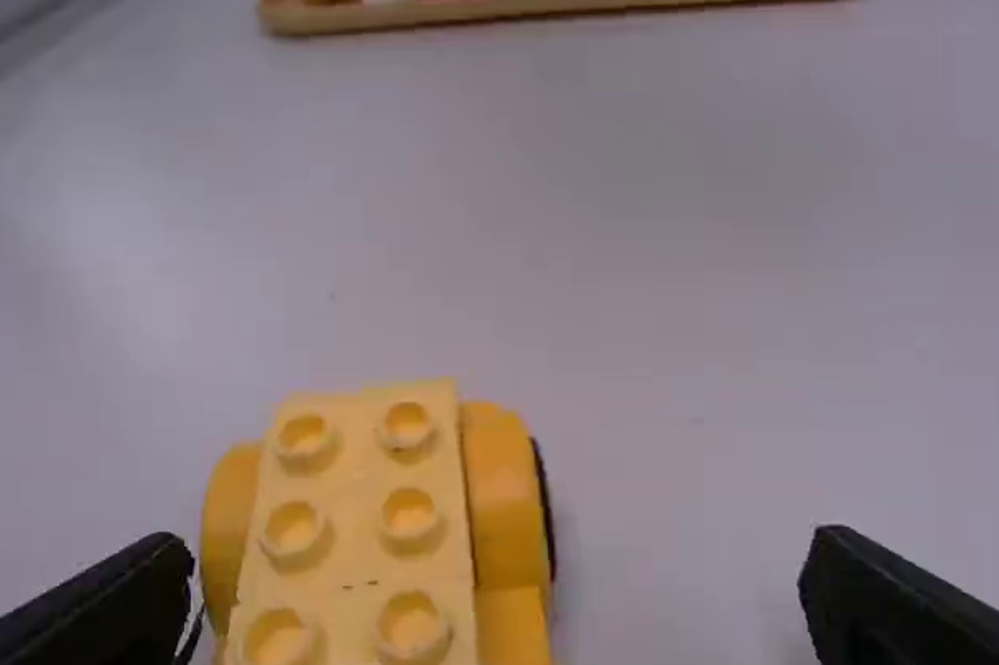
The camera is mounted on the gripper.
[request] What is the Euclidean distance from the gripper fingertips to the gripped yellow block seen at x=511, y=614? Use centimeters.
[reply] I estimate 1.0 centimeters.
